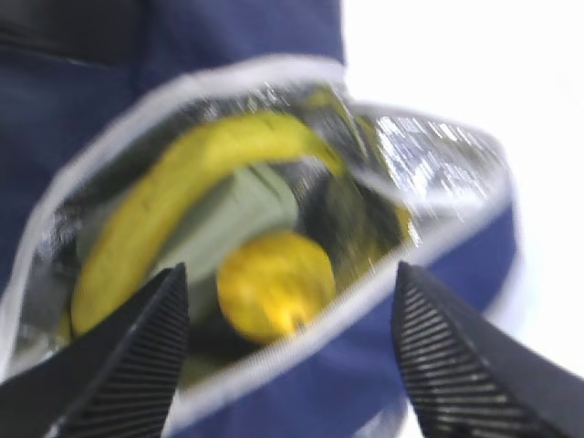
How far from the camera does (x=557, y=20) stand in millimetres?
377

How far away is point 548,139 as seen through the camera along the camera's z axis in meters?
0.403

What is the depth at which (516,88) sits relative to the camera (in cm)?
41.8

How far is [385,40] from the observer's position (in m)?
0.433

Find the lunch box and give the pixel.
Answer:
[233,214]

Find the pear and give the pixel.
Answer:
[274,283]

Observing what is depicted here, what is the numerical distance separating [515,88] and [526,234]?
0.452 ft

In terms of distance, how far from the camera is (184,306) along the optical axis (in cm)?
11.7

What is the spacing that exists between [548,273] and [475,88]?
6.92 inches

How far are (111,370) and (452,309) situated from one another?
0.214 feet

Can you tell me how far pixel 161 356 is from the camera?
98 mm

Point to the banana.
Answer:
(173, 196)

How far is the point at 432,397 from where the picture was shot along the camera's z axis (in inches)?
3.75

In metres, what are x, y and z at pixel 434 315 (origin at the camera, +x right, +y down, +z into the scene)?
(0.029, 0.023, 0.093)

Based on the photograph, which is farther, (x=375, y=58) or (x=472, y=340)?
(x=375, y=58)

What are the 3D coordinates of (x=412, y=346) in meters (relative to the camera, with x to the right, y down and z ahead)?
(0.028, 0.034, 0.105)

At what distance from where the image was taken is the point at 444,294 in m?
0.100

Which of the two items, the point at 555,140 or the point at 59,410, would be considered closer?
the point at 59,410

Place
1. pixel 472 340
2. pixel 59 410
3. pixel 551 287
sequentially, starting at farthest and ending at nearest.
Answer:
pixel 551 287, pixel 472 340, pixel 59 410

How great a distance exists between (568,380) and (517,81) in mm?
412
